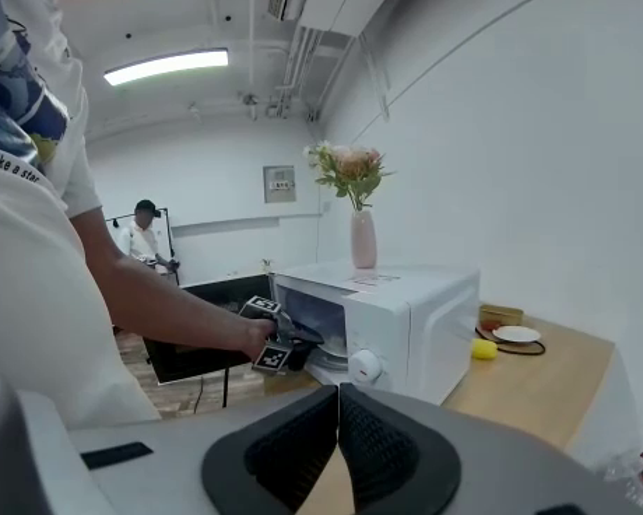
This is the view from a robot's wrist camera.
the spot at (338, 254) vs the spot at (442, 136) depth delta (m): 1.71
microwave (x, y): (408, 314)
